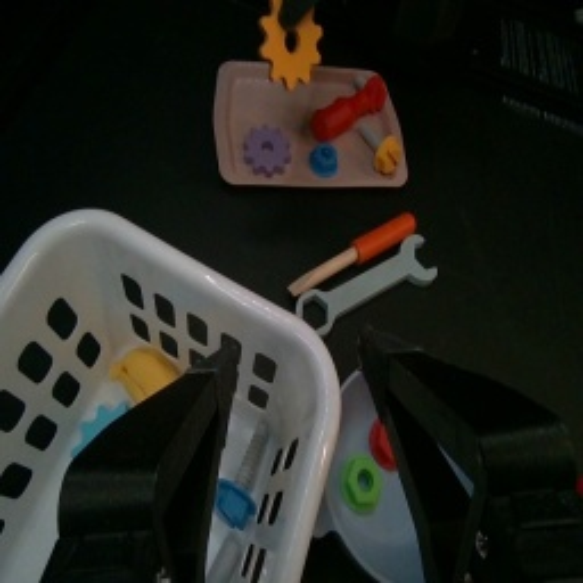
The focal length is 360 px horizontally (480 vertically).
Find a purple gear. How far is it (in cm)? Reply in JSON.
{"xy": [265, 151], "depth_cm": 36.8}
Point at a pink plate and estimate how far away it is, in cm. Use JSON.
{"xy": [242, 103], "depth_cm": 39.5}
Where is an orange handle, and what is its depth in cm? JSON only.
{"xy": [365, 256], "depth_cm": 33.0}
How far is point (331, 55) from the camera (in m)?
0.446
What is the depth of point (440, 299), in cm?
33.6
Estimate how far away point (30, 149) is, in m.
0.345
